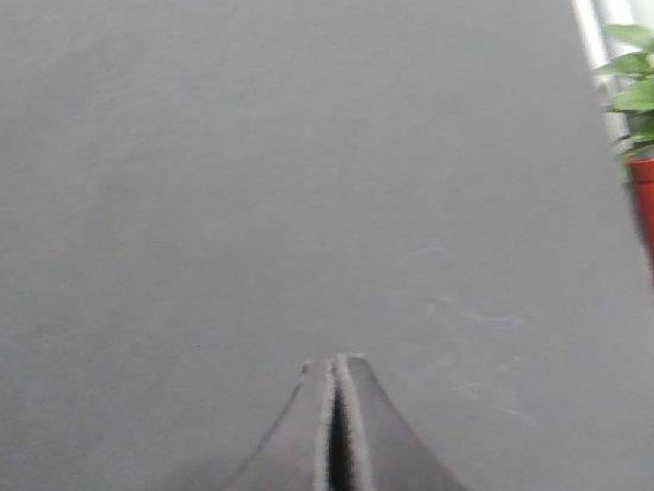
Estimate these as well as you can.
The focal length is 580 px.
Measured from the camera, the spot at (x=493, y=325) is 30.5 cm away.
Between the spot at (x=557, y=175) and the spot at (x=380, y=1), the one more in the foreground is the spot at (x=380, y=1).
The distance from the camera to the spot at (x=444, y=302) is 28.8 cm.
